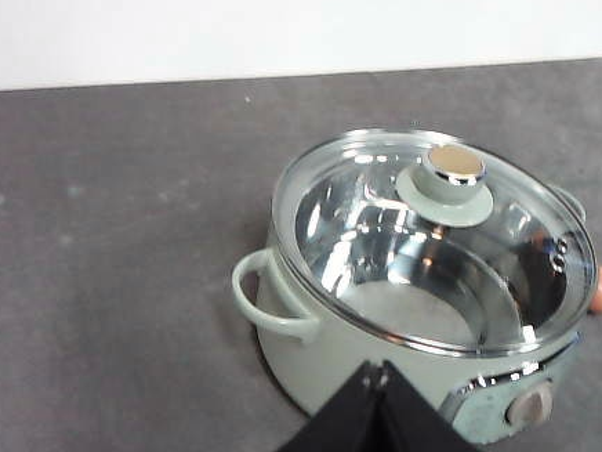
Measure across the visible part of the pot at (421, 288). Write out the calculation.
Real size ≈ 21.3 cm
Opposite edges: (268, 234), (572, 346)
Apparent size = √((572 − 268)² + (346 − 234)²) = 324 px
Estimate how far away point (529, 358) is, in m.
0.38
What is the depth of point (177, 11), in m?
0.74
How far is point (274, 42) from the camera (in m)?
0.82
